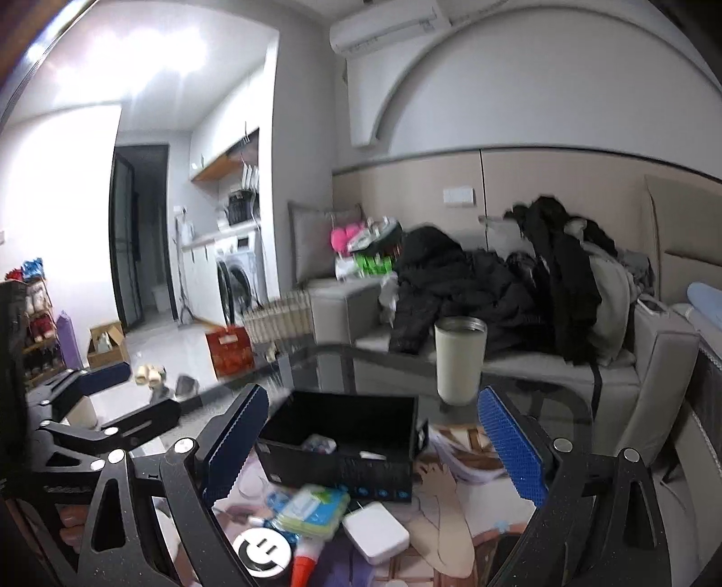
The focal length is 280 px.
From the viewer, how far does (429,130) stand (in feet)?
4.45

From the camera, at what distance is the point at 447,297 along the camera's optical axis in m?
0.99

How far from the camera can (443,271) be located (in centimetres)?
109.3

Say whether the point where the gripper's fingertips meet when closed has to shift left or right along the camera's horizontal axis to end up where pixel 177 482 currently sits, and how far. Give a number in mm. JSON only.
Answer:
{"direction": "left", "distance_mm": 56}

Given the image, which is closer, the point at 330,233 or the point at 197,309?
the point at 330,233

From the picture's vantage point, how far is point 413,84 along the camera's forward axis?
1302 mm

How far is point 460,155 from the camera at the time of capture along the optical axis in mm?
1287

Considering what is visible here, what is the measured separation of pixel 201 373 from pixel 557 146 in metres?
2.44

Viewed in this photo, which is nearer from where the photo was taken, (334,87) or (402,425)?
(402,425)

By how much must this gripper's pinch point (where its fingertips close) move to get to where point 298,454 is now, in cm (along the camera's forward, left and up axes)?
(12.2, 7.9, -10.9)

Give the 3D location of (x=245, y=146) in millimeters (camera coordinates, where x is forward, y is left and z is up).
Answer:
(1752, 1033, 1340)

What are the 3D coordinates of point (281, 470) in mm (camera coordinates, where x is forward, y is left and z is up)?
(265, 105, -177)

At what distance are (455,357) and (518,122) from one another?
1419 millimetres

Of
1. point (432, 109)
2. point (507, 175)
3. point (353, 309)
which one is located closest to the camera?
point (353, 309)

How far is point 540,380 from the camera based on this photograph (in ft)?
1.54

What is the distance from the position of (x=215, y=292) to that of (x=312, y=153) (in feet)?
4.75

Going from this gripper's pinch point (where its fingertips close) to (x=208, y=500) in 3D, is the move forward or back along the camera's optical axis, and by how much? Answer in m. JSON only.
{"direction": "back", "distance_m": 0.071}

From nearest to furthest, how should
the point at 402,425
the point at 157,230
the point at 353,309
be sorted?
the point at 402,425 < the point at 353,309 < the point at 157,230

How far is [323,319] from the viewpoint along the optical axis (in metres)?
1.02

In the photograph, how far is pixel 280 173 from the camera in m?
1.42

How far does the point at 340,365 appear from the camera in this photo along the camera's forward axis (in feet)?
2.12

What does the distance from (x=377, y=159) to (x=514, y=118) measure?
890mm

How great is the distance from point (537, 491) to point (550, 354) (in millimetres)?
841

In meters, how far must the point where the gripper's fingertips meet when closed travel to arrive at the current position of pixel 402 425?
0.25

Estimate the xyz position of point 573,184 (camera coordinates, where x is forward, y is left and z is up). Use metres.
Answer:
(0.994, -0.983, 0.632)

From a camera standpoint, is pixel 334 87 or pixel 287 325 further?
pixel 334 87

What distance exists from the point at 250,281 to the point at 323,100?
1.41 m
